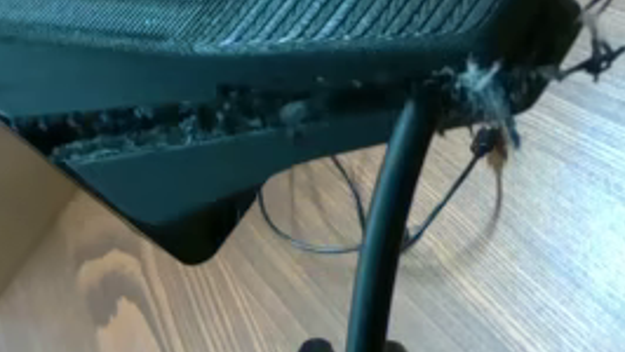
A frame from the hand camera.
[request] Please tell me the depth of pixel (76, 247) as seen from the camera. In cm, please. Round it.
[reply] 82 cm.
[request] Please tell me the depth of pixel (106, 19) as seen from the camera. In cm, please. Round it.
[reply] 9 cm.
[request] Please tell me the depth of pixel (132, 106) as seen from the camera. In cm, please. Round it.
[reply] 9 cm.
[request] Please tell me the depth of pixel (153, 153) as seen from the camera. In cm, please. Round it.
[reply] 11 cm.
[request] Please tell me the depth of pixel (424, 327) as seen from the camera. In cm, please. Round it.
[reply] 47 cm.
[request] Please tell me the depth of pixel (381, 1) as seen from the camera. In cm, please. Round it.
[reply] 8 cm.
